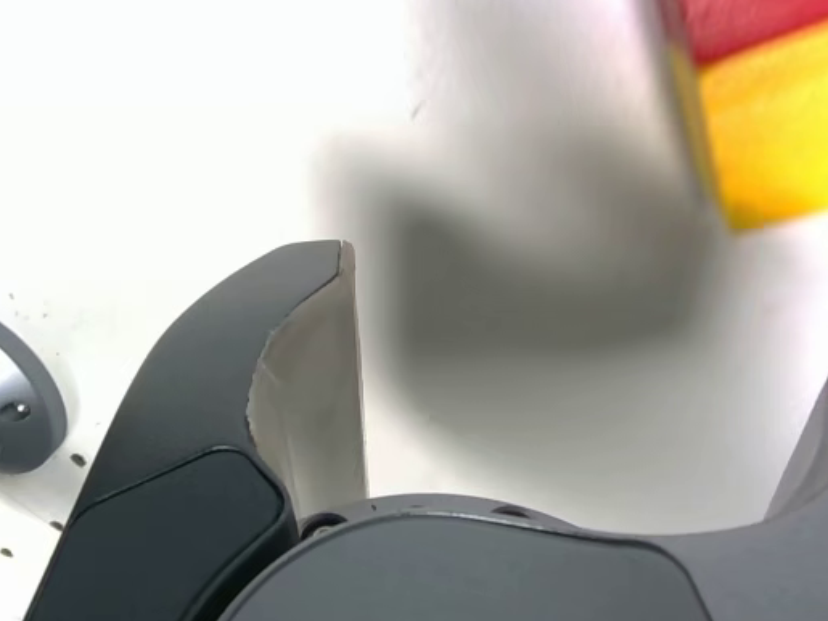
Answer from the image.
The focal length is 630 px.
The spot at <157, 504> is 0.151 m above the work surface.
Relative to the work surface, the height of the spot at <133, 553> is 0.157 m.
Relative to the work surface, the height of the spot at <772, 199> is 0.041 m.
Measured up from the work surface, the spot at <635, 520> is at 0.000 m.
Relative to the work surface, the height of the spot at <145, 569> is 0.158 m.
